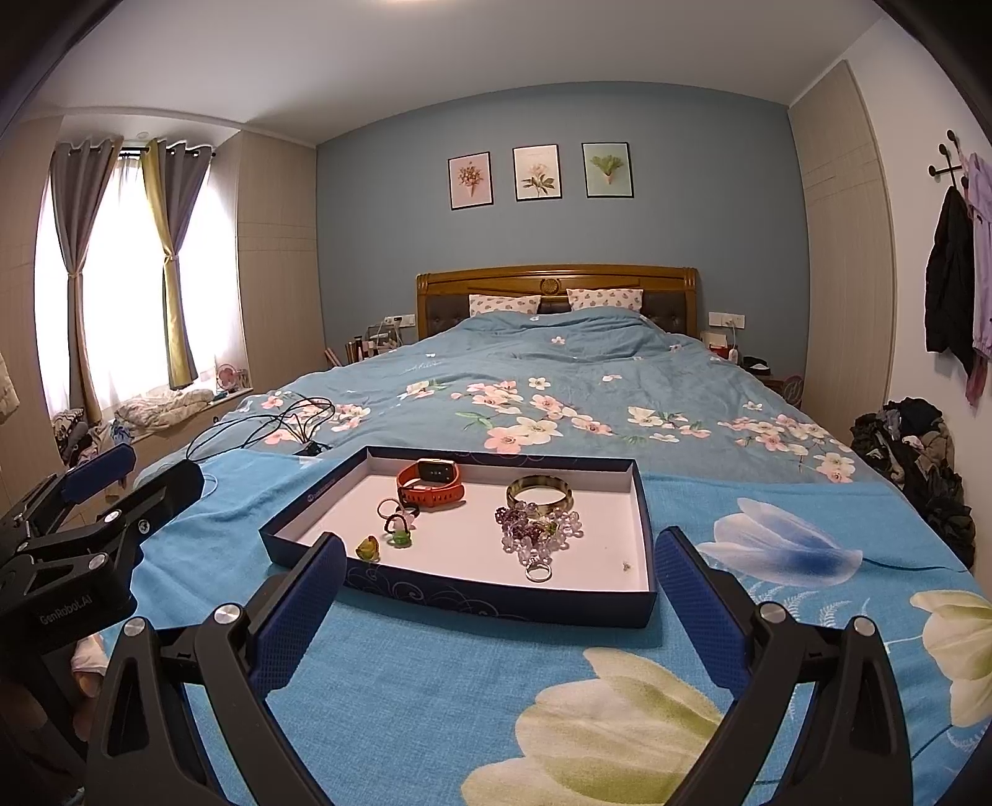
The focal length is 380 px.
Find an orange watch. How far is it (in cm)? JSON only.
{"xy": [439, 474], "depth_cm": 39.4}
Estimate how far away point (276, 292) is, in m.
2.260
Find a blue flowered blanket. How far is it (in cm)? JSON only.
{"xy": [404, 704], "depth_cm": 16.0}
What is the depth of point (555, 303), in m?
2.133
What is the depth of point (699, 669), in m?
0.162
